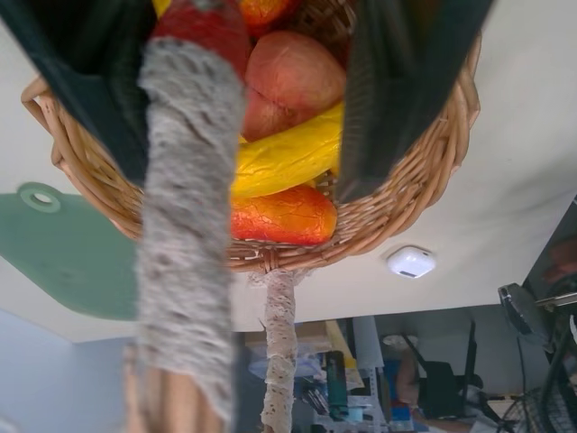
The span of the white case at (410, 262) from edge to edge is 6 cm.
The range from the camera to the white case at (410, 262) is 43 cm.
